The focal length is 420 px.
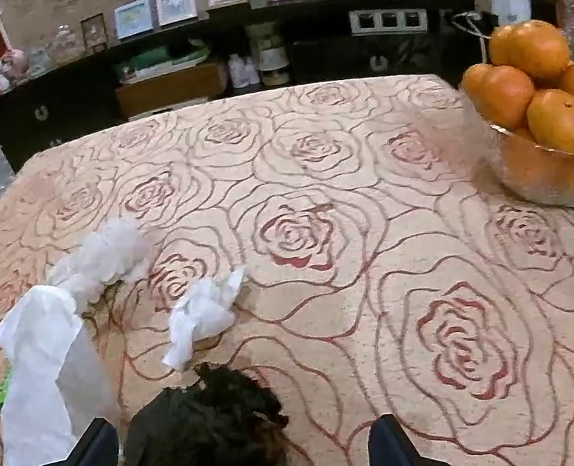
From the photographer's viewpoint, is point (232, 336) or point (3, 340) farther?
point (232, 336)

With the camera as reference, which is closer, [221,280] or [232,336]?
[232,336]

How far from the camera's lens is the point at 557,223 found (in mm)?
281

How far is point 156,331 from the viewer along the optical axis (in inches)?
9.89

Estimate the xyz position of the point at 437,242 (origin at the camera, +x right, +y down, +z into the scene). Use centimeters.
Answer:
(10.5, 0.3, 28.0)

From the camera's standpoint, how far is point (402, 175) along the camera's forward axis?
1.166ft

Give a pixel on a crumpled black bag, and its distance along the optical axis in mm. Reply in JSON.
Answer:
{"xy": [214, 463], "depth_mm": 135}

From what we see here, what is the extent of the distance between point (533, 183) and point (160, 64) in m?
1.294

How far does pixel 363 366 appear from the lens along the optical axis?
0.211m

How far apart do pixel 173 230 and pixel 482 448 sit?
275 millimetres

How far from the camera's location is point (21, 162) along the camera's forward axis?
133.5cm

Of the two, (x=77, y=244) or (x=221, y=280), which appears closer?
(x=221, y=280)

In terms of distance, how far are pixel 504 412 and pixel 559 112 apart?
0.196 m

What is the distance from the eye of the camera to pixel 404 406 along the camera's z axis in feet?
0.618

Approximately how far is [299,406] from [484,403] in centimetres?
9.6

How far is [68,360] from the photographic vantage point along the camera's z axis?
6.61 inches

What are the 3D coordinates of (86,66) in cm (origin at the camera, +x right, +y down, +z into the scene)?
(-63.2, -58.5, 120.1)

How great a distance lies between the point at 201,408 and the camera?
14.5 centimetres
